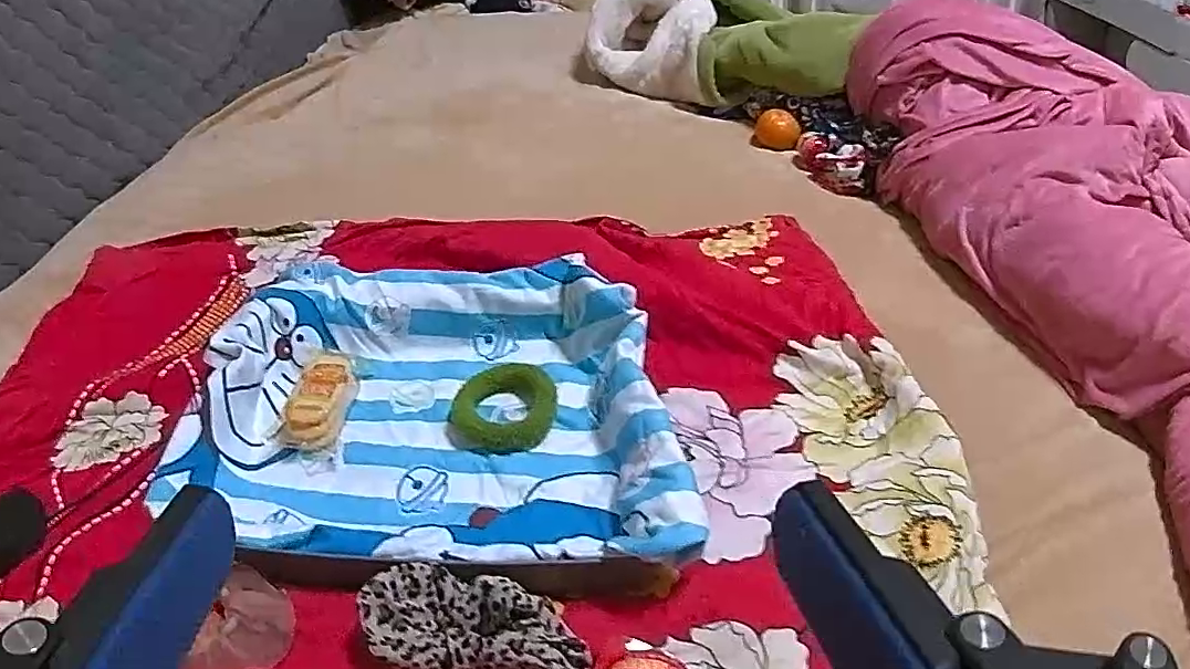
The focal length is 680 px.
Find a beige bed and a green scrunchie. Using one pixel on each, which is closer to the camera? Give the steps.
Beige bed: pixel (471, 122), depth ≈ 98.8 cm
Green scrunchie: pixel (504, 406), depth ≈ 48.8 cm
Comparison: 48.8 < 98.8
Answer: green scrunchie
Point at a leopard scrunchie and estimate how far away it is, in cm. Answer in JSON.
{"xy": [471, 630], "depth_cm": 32.6}
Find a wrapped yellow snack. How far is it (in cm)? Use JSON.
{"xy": [319, 398], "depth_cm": 46.6}
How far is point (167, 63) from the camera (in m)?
1.058
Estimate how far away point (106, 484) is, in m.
0.421
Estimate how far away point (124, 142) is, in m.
0.957
